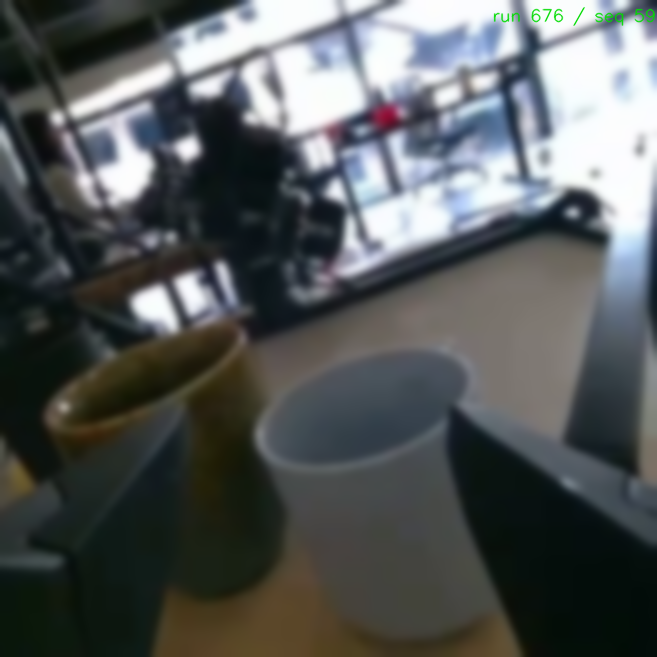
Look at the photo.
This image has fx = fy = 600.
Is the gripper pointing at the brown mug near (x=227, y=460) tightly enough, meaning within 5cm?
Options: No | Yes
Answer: No
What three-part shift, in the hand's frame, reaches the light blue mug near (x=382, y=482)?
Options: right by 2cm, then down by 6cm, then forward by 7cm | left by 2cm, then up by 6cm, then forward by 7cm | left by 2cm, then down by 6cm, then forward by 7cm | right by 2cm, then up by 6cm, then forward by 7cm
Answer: right by 2cm, then down by 6cm, then forward by 7cm
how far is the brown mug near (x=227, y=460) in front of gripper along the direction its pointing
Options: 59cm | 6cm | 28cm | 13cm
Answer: 13cm
